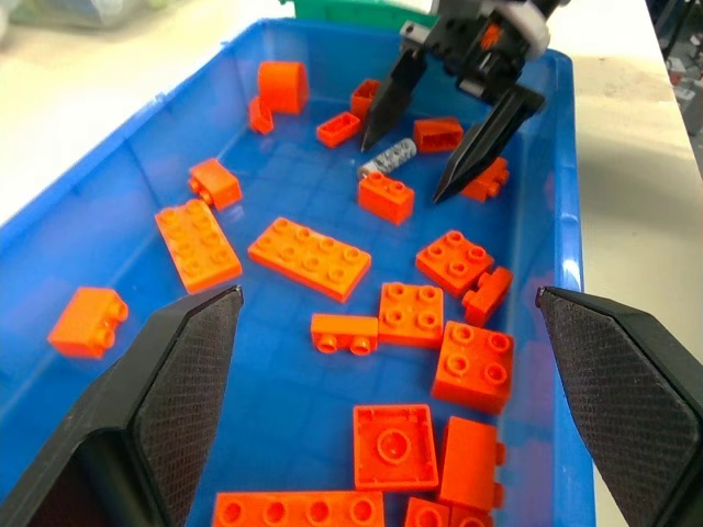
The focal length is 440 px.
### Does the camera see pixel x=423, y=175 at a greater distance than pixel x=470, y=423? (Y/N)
Y

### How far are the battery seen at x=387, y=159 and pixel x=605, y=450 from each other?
roughly 222mm

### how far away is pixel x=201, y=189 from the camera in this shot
roughly 260mm

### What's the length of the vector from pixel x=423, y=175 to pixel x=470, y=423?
roughly 165mm

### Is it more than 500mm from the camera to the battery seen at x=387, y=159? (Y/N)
N

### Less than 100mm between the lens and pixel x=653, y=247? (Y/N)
N

